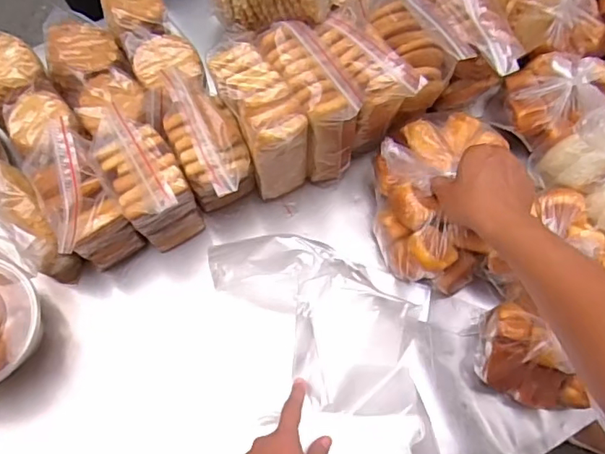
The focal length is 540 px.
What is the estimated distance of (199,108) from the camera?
58.3 cm

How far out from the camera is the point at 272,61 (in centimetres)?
59.3

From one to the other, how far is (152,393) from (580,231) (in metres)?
0.585

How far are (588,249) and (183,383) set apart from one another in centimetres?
55.3

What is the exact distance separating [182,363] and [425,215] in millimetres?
412

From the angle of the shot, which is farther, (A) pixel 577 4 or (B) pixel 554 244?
(A) pixel 577 4

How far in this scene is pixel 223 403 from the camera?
76.9 cm

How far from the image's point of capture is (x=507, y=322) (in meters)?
0.597

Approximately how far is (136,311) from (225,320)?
0.129 metres

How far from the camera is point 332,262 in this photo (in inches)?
26.13

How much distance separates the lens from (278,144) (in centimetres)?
56.1

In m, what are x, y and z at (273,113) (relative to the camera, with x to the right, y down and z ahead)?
(-0.030, -0.118, 0.559)

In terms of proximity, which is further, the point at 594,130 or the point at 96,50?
the point at 96,50

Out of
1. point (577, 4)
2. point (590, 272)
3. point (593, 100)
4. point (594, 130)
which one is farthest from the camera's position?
point (577, 4)

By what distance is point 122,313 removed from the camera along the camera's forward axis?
0.770 m

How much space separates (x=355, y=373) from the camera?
632 millimetres

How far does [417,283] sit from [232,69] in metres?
0.339

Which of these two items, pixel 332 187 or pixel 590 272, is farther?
pixel 332 187

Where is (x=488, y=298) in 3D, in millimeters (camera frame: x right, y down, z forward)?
(240, 93, 696)

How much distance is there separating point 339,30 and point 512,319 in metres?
0.375

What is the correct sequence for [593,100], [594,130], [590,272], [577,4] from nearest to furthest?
[590,272]
[594,130]
[593,100]
[577,4]

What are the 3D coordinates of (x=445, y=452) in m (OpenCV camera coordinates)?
(0.163, 0.257, 0.613)

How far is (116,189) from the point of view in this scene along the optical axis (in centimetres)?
59.1
